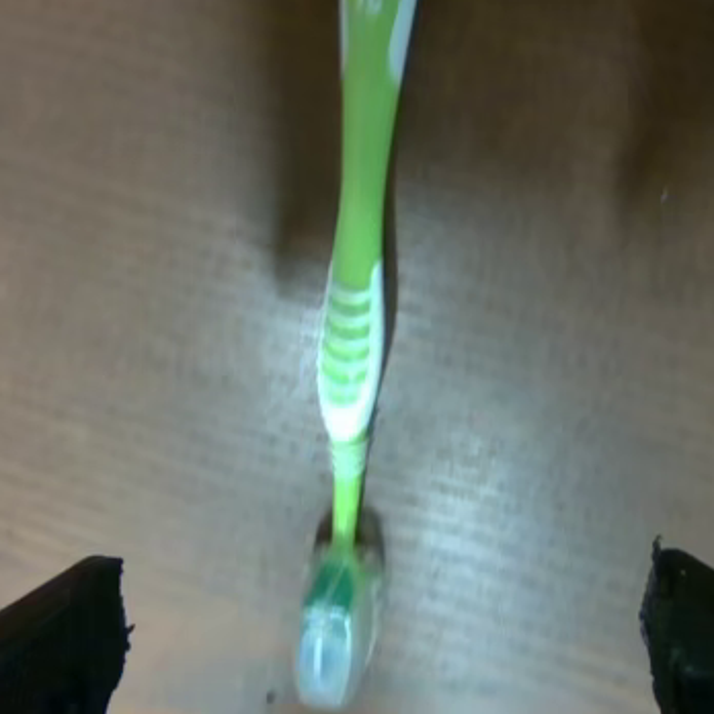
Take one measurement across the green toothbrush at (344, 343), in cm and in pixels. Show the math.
Physical span ≈ 1.4 cm
Edges: (321, 342), (384, 346)
Span in pixels = √((384 - 321)² + (346 - 342)²) = 63 px
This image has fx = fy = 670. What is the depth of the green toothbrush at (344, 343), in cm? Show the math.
Distance from the camera = focal length · physical span / span in pixels = 670 · 1.4 / 63 = 14.9 cm
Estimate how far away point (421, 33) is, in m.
0.12
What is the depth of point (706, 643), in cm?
7.7
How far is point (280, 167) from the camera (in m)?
0.13
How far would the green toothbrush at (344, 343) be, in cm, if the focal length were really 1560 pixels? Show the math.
Distance from the camera = focal length · physical span / span in pixels = 1560 · 1.4 / 63 = 34.7 cm
